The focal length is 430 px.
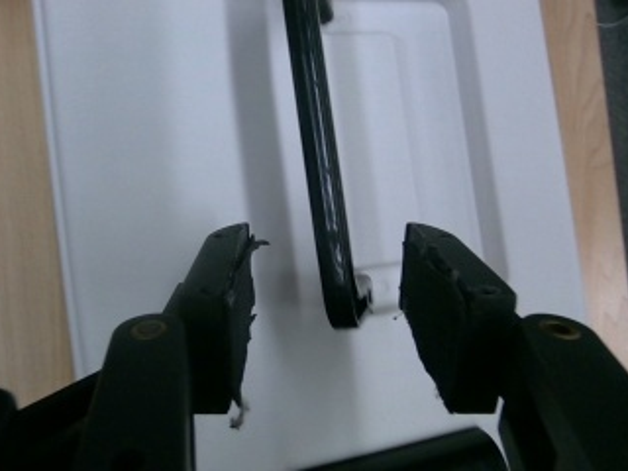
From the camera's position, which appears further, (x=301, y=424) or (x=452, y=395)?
(x=301, y=424)

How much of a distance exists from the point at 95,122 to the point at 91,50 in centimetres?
2.2

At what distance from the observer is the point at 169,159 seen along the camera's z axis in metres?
0.126

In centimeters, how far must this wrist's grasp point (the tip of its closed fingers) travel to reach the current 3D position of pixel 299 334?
3.2

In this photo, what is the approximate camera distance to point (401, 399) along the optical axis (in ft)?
0.455

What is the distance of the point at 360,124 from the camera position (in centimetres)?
14.4

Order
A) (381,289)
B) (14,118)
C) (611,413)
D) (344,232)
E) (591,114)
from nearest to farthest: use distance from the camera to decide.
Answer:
(611,413) < (344,232) < (381,289) < (14,118) < (591,114)

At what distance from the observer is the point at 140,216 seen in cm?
12.2

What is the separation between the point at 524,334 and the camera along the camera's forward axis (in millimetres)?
68

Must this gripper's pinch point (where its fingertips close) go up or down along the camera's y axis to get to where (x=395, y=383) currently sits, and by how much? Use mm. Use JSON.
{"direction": "down", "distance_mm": 41}

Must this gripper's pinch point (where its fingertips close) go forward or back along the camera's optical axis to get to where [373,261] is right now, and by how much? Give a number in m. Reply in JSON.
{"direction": "forward", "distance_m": 0.028}

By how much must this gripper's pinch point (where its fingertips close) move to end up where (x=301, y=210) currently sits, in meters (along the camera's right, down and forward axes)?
(-0.007, -0.014, 0.021)

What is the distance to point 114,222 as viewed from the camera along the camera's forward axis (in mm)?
120

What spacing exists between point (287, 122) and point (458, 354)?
3.51 inches

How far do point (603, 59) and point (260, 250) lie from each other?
56.01 inches

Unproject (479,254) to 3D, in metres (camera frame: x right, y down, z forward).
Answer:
(0.060, 0.007, 0.158)

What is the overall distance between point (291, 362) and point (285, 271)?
0.091 ft

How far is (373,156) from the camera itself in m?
0.145

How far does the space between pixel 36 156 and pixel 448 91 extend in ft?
0.754

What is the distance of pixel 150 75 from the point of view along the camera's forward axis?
126mm

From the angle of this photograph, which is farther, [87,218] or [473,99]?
[473,99]

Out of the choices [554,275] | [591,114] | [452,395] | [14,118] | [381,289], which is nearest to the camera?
[452,395]

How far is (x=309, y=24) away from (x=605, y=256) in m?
0.337

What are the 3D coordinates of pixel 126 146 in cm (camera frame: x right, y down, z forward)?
(-5.5, -2.6, 12.3)

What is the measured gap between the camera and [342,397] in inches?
5.27

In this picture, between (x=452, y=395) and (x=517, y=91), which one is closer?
(x=452, y=395)

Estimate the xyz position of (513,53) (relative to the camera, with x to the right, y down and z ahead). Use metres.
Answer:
(0.074, -0.068, 0.162)
